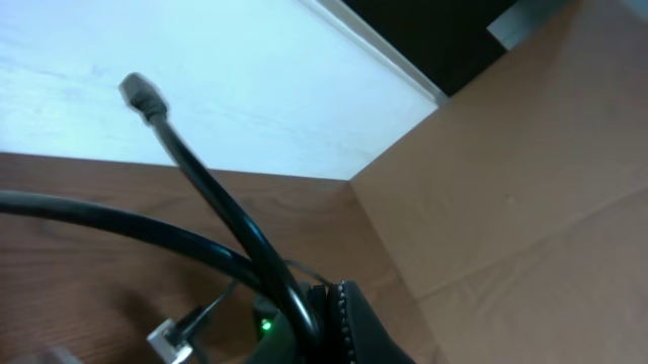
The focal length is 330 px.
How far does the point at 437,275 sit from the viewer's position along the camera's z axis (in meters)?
0.90

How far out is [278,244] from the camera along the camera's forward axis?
66.4 centimetres

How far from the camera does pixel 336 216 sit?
35.32 inches

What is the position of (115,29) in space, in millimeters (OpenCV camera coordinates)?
(-222, -161, 343)

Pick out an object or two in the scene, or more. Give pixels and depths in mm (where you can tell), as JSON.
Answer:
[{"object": "brown cardboard wall", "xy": [527, 183], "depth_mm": 770}, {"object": "black cables", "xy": [218, 207]}, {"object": "white plug", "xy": [164, 341], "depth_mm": 301}, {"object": "white panel", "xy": [204, 92], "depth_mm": 473}]

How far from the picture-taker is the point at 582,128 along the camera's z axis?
0.71 metres

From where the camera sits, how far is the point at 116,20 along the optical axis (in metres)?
0.34

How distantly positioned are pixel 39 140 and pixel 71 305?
21.2 centimetres

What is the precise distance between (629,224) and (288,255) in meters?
0.70

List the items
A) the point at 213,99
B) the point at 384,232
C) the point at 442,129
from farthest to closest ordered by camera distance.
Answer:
1. the point at 384,232
2. the point at 442,129
3. the point at 213,99

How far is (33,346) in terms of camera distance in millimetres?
323

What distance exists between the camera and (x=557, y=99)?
735mm

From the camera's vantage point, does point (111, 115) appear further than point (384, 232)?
No

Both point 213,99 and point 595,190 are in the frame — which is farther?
point 595,190

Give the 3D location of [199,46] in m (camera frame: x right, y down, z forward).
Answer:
(-0.158, -0.168, 0.406)

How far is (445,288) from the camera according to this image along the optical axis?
0.88 m

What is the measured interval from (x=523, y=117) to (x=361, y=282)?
0.55 meters

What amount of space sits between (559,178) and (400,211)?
0.40 meters
